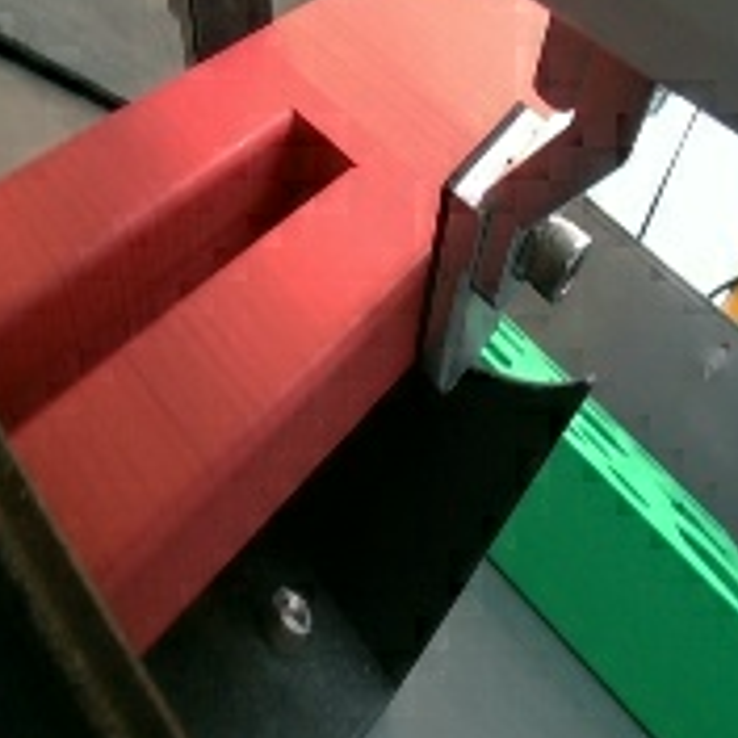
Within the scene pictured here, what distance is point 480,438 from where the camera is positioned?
147mm

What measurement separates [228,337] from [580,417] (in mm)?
285

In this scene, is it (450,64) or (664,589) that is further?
(664,589)

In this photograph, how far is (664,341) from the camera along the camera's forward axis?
1.776ft

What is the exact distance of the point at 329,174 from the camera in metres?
0.137

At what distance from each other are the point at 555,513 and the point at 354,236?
0.589 ft

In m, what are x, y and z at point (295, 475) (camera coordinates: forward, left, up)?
(0.116, 0.013, -0.014)

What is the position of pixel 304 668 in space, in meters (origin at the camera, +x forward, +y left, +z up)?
(0.136, 0.014, -0.047)

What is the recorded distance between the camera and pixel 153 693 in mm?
62

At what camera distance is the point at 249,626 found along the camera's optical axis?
0.133 metres

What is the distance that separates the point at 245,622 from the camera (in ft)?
0.436

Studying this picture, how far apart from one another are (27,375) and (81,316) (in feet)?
0.040

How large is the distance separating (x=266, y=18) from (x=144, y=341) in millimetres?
81

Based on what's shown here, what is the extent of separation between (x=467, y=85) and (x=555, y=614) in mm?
181

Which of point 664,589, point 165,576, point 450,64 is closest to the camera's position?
point 165,576

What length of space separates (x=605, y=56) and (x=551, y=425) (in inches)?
2.47

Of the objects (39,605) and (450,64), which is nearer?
(39,605)

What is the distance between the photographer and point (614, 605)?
267 mm

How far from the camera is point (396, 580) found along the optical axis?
15.5 centimetres

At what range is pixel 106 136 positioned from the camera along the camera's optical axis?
123mm

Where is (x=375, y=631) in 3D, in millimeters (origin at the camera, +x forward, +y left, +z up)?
(157, -1, -46)

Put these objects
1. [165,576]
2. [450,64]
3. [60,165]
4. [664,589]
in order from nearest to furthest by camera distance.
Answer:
[165,576], [60,165], [450,64], [664,589]

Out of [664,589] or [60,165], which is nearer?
[60,165]
